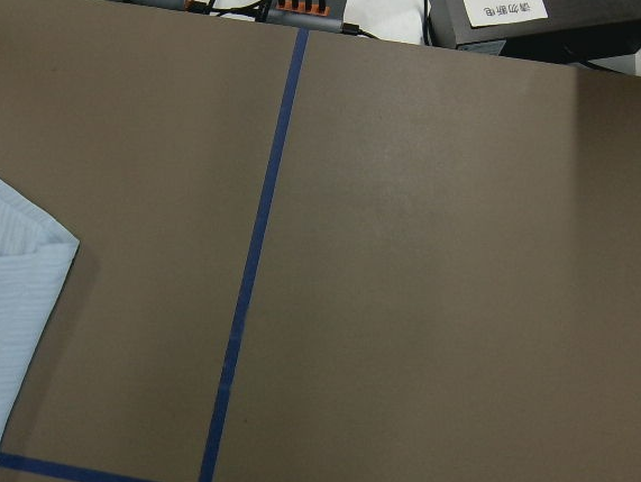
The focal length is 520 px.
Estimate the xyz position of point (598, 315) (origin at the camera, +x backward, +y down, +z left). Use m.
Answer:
(-0.416, 0.059, -0.222)

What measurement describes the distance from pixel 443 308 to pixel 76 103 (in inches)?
14.34

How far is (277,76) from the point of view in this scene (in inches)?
18.38

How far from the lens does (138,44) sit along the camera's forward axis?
0.475m

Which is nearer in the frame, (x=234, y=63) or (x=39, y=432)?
(x=39, y=432)

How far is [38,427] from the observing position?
1.292 feet

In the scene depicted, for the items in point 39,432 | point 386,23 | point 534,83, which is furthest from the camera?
point 386,23

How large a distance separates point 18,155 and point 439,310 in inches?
15.00

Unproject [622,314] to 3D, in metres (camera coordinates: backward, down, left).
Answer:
(-0.416, 0.058, -0.241)

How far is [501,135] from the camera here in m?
0.454

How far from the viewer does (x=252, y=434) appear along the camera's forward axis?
39.2 centimetres

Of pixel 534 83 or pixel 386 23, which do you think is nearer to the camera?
pixel 534 83

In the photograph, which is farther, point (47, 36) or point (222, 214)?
point (47, 36)

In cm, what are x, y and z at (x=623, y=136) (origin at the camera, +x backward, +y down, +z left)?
(-45.4, -9.2, -26.6)

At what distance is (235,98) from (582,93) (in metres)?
0.311

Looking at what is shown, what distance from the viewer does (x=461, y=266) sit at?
0.425 meters

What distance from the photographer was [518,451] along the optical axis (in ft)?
1.281

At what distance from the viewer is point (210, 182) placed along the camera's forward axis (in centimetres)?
44.2

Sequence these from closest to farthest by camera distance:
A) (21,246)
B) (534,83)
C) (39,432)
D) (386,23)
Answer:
(39,432) < (21,246) < (534,83) < (386,23)

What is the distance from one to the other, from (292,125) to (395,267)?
154 millimetres

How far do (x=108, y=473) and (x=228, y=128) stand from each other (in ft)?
0.947

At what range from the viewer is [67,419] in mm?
395

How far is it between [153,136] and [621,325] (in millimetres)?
418
